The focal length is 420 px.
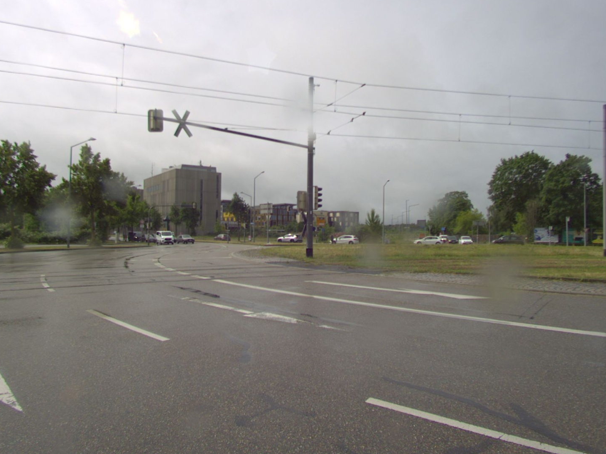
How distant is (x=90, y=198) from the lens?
42715 millimetres

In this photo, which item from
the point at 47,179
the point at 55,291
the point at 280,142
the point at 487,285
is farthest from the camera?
the point at 47,179

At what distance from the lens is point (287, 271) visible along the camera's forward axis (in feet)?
49.5

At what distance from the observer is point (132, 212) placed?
68612 millimetres

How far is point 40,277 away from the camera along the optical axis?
1309cm

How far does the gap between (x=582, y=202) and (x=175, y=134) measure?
7929 cm

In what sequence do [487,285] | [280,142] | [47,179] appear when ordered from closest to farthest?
[487,285]
[280,142]
[47,179]

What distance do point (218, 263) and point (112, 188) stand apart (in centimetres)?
2831

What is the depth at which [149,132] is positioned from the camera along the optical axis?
1760cm

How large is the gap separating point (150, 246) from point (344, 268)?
49.8 meters

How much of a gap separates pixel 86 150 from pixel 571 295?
44318 millimetres

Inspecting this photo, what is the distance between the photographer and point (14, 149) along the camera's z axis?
33845 mm

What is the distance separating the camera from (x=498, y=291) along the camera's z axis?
1070cm

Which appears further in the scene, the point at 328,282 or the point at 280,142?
the point at 280,142

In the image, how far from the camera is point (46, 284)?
11.4 meters

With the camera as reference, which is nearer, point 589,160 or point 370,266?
point 370,266

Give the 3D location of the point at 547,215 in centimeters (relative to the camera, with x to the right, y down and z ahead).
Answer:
(4327, -201, 7914)

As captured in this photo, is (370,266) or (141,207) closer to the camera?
(370,266)

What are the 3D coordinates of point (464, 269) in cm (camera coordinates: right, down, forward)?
(587, 151, 1602)

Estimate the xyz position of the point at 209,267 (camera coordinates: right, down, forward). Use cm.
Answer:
(-382, 160, 1698)

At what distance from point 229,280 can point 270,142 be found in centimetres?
892

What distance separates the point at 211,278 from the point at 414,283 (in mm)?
6006

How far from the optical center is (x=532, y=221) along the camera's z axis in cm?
8092
